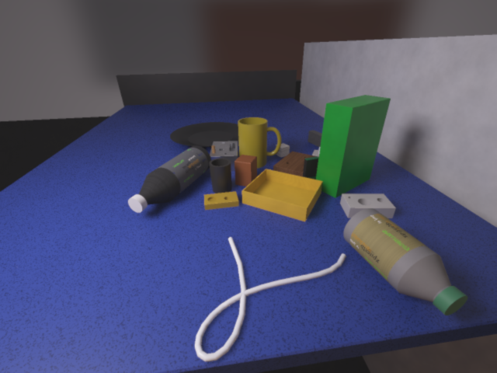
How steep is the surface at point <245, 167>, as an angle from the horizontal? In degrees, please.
89°.

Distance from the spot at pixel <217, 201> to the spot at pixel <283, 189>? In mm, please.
152 millimeters.

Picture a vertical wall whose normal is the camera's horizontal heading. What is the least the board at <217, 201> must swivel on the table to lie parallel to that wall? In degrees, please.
10°.

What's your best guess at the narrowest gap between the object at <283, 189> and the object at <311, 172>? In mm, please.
11 millimeters.

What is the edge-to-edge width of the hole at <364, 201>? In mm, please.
23 millimeters.

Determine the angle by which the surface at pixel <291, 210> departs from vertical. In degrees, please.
0°.

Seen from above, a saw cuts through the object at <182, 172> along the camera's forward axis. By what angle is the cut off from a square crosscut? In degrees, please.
69°.

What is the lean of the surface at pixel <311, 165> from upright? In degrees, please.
0°.

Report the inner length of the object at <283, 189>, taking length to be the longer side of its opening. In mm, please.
126 millimeters.

